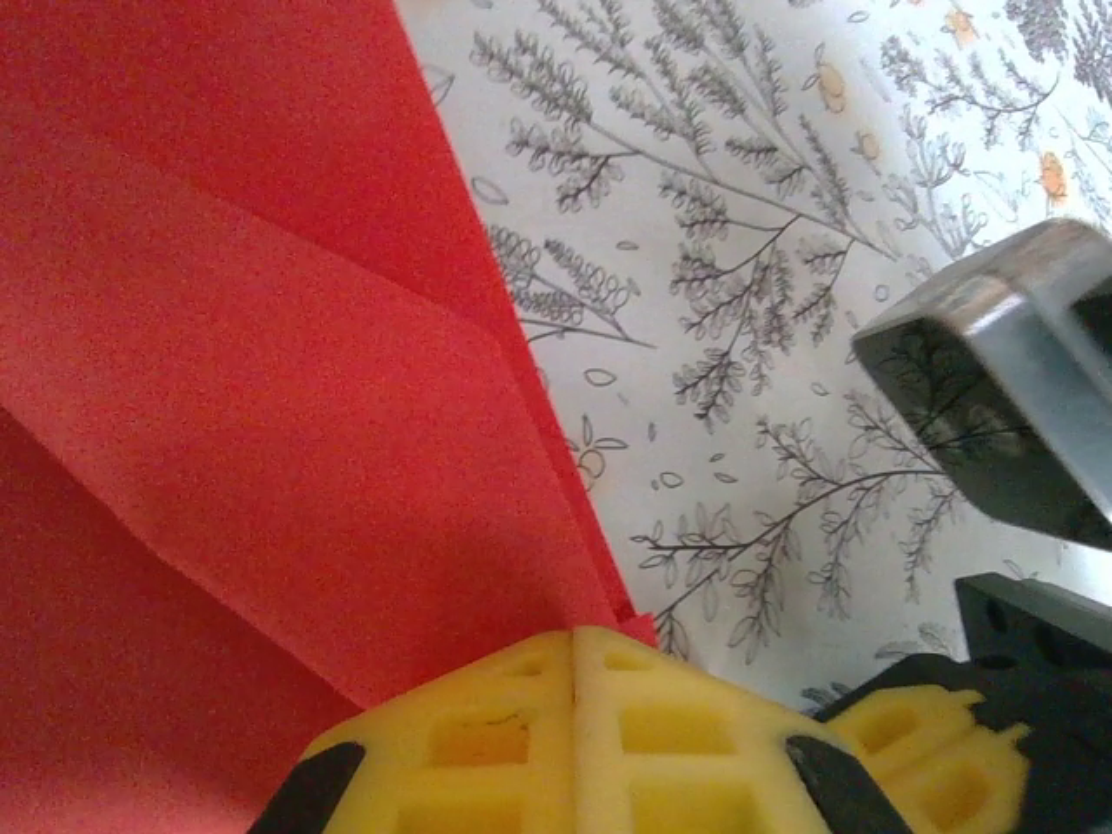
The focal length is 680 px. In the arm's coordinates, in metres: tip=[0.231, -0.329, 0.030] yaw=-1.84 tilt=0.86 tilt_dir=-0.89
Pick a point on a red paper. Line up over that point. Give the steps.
Red paper: pixel (264, 346)
Where the gripper would land: (523, 655)
Offset right in the picture ≈ -0.042 m
Offset up in the picture ≈ 0.040 m
Picture right, in the arm's axes = (cos(yaw), sin(yaw)) = (cos(-1.84), sin(-1.84)) = (-0.266, -0.964)
Picture up, in the arm's axes = (-sin(yaw), cos(yaw)) = (0.964, -0.266)
Move = offset right × picture right + offset up × picture up = -0.042 × (-0.266, -0.964) + 0.040 × (0.964, -0.266) = (0.050, 0.030) m
Target = tip + move = (0.231, -0.329) + (0.050, 0.030) = (0.281, -0.299) m
Length of the move = √(0.050² + 0.030²) = 0.058 m
Lined up before moving (within 0.02 m)? 0.058 ≥ 0.02, so no
